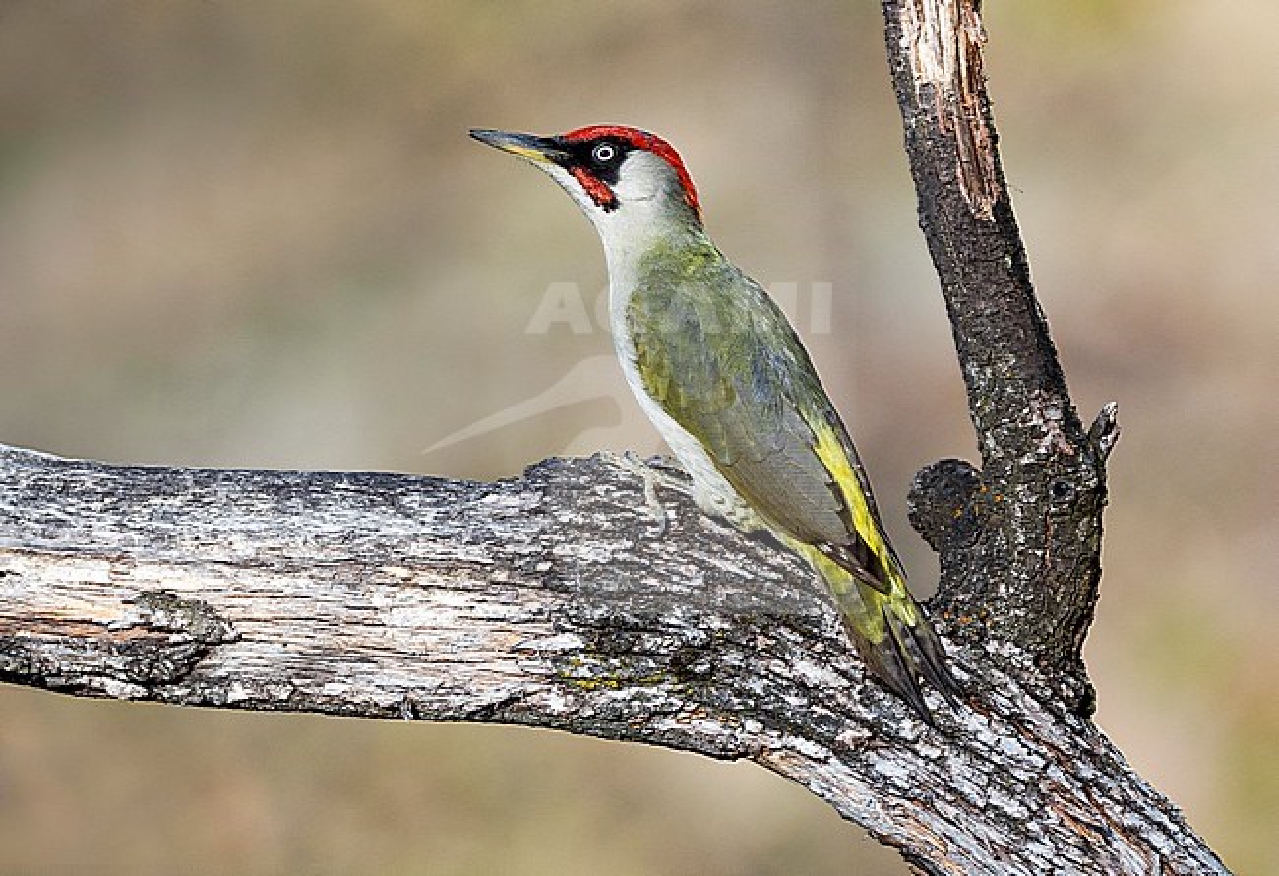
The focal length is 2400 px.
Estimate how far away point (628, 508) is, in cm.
98.0
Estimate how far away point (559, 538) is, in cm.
96.6
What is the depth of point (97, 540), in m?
0.952
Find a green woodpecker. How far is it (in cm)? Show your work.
Position in the image: (736, 392)
Opposite edges: (571, 132), (949, 699)
Span in pixels = √((949 - 571)² + (699 - 132)²) = 681 px
True span ≈ 27.5 cm
Distance from the camera = focal length · true span / span in pixels = 2400 · 27.5 / 681 = 96.9 cm
